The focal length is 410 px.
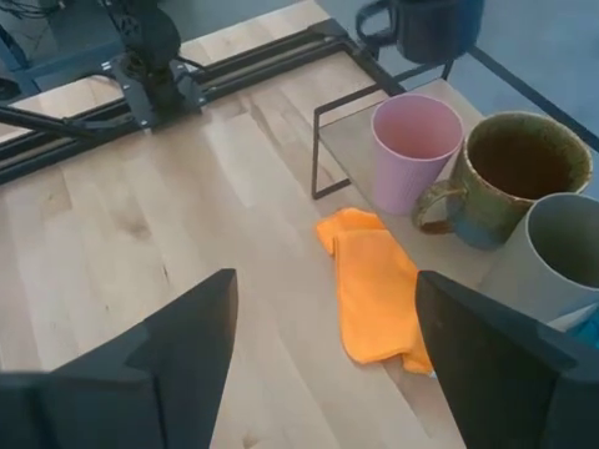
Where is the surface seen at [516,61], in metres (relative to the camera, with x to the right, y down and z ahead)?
(1.077, -0.810, 2.023)

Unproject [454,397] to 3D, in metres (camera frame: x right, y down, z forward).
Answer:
(0.034, 0.037, 0.088)

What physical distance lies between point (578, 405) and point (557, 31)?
2.67 metres

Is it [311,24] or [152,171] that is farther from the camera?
[311,24]

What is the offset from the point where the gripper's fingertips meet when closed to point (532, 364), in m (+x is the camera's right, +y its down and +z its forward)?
(0.027, 0.004, -0.045)

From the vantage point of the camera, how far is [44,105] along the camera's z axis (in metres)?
0.75

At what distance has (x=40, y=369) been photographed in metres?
0.51

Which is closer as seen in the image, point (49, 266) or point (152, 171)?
point (49, 266)

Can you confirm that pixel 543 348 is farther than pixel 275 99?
No

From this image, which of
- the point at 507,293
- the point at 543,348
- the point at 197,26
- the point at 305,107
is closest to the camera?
the point at 543,348

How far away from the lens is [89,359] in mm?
61

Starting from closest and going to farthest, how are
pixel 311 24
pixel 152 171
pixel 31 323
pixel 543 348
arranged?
1. pixel 543 348
2. pixel 31 323
3. pixel 152 171
4. pixel 311 24

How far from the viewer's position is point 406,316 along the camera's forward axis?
514 mm

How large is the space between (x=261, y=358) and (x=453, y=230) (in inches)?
10.94

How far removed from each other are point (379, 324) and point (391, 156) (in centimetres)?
24.0

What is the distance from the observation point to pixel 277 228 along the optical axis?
60.7cm

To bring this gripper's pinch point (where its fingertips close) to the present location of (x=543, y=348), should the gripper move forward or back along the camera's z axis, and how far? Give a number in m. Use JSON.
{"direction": "back", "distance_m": 0.043}

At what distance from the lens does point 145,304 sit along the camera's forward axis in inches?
21.61

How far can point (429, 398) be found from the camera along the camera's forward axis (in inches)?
18.95

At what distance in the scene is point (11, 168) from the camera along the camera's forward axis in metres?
0.66

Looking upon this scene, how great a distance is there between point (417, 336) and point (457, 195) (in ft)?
0.69

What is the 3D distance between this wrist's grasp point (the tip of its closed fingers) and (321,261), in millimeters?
471

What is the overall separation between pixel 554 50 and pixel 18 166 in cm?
237.6

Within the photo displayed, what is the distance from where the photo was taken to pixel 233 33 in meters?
0.85

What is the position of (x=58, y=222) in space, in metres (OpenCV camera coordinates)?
(-0.371, -0.003, 0.621)

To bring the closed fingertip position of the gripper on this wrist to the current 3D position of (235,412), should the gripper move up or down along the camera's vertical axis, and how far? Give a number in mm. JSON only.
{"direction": "down", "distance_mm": 202}

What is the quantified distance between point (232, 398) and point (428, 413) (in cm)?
23.0
